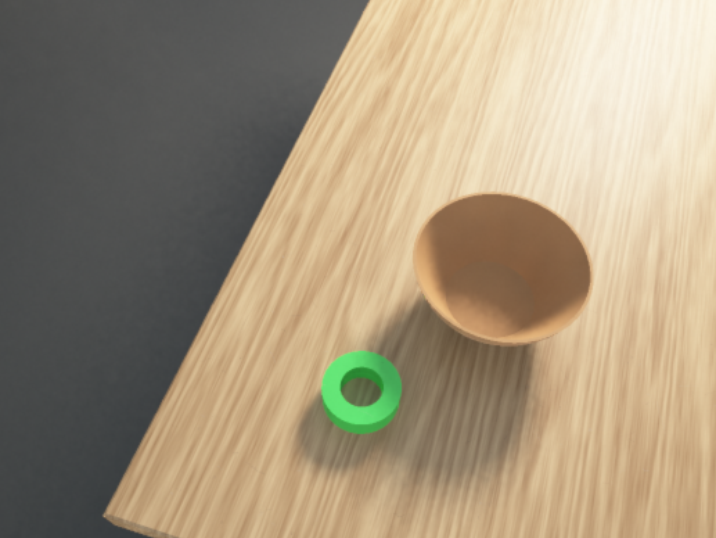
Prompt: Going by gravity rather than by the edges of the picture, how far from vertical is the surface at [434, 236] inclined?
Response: 26 degrees

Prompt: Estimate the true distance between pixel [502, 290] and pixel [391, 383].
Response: 5.2 in

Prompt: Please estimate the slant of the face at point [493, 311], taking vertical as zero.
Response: 90 degrees

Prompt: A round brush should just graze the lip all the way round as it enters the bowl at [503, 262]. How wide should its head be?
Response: 5.3 in

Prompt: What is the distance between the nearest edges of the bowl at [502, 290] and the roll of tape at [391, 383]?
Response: 2.0 in

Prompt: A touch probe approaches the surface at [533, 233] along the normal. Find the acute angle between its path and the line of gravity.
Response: 60 degrees

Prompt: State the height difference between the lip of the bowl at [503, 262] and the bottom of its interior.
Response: 2.1 in

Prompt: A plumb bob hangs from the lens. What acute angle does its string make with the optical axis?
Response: 34 degrees

